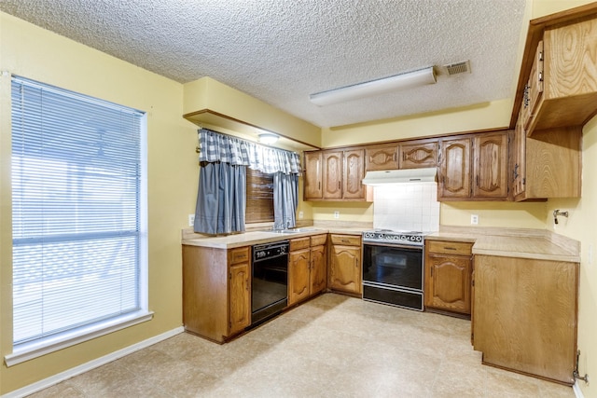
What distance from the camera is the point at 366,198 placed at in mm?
4195

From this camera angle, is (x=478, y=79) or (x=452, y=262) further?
(x=452, y=262)

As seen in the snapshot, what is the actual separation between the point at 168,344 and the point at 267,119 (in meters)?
2.49

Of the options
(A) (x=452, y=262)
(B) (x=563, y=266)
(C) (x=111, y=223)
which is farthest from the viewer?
(A) (x=452, y=262)

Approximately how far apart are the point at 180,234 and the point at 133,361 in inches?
43.6

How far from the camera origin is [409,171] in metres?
3.76

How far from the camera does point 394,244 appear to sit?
3621 millimetres

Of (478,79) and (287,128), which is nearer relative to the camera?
(478,79)

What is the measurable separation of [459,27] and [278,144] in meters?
2.60

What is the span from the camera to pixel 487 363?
7.55 ft

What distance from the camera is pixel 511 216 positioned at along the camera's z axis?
345 cm

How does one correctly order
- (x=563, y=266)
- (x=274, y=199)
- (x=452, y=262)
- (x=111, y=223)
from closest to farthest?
(x=563, y=266), (x=111, y=223), (x=452, y=262), (x=274, y=199)

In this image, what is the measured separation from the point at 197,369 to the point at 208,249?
3.21 ft

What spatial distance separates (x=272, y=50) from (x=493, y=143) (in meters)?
2.68

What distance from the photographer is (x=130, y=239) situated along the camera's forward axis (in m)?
2.57

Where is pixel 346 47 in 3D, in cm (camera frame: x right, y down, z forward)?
(36, -114, 222)

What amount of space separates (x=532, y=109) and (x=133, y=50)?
9.30 ft

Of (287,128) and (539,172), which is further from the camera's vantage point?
(287,128)

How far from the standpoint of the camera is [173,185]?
2.83 m

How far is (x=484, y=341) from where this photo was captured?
2.31 m

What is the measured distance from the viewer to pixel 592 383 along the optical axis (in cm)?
171

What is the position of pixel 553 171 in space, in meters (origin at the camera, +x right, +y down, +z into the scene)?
(1.86, -0.20, 2.15)

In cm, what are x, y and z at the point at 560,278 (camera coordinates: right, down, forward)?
(184, 56, 208)
